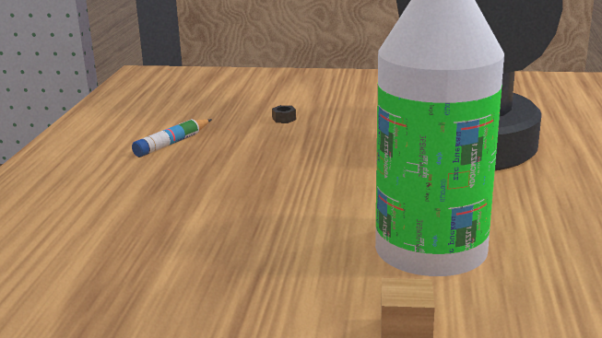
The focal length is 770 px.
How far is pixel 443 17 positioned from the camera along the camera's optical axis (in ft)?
1.322

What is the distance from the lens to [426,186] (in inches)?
16.85

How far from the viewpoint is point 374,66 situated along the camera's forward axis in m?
1.092

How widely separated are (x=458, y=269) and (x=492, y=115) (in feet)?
0.305

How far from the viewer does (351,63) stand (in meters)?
1.094

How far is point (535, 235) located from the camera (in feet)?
1.613

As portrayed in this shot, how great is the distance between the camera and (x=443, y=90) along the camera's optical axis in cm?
40.4

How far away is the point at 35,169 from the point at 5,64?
6.177 ft

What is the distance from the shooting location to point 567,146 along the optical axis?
0.622 meters

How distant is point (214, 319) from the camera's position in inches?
16.41

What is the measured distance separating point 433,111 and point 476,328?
0.379 feet

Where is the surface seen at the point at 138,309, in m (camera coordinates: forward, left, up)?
(0.427, 0.090, -0.078)

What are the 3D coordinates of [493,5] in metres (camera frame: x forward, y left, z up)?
(0.531, -0.133, 0.113)

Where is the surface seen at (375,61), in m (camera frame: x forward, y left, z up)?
(1.088, -0.105, 0.152)

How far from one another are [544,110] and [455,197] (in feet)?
1.014

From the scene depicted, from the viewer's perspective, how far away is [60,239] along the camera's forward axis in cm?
50.2
